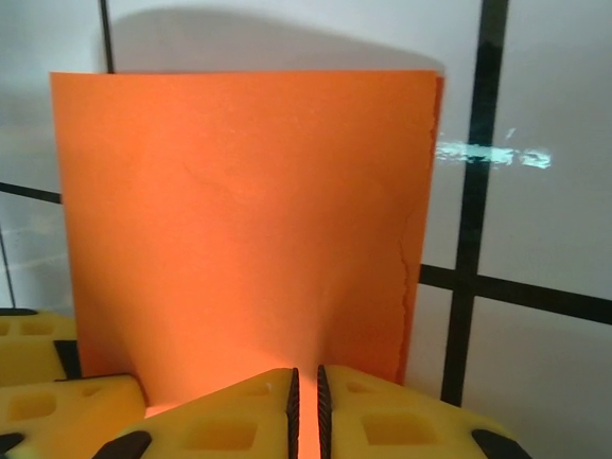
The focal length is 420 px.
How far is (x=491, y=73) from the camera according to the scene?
0.065 meters

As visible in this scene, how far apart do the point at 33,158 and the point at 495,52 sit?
15.8 centimetres

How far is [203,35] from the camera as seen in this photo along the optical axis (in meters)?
0.096

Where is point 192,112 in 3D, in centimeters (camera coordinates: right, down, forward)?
(-2.7, -2.8, 9.9)

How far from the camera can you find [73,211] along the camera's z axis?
12.3cm

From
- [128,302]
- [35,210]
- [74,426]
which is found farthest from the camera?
[35,210]

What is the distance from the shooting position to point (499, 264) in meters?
0.071

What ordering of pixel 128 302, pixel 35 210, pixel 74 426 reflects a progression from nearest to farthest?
pixel 74 426, pixel 128 302, pixel 35 210

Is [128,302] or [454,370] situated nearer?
[454,370]

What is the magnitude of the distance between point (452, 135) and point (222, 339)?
78mm

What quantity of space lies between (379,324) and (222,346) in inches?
1.87

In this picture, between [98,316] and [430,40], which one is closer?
[430,40]

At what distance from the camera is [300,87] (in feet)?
0.274

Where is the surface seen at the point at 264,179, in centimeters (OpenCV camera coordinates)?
(-0.9, -1.1, 9.3)

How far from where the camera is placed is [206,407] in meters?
0.071

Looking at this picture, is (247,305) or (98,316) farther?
(98,316)

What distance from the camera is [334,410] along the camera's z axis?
6.9 centimetres

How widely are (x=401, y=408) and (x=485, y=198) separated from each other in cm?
3.8

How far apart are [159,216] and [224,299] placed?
2.9 centimetres

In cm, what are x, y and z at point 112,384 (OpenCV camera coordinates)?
(-5.7, 4.6, 12.1)

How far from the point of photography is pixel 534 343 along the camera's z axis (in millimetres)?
71

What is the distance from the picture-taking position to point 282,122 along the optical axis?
87mm
